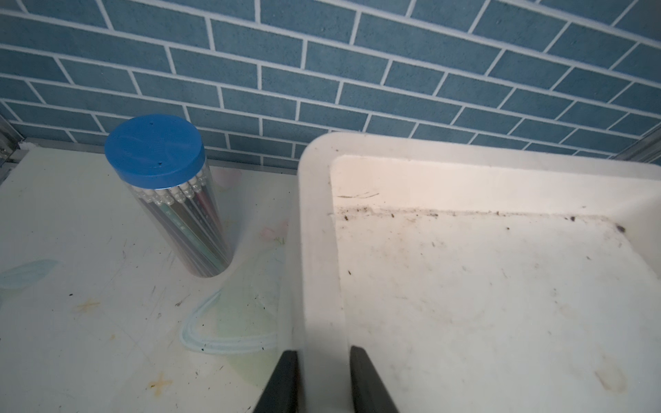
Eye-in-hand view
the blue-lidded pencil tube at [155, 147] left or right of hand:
left
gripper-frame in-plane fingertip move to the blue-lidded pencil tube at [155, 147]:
13 centimeters left, then 5 centimeters up
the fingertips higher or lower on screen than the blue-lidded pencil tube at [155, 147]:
lower
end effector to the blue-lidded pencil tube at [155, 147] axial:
13 centimeters
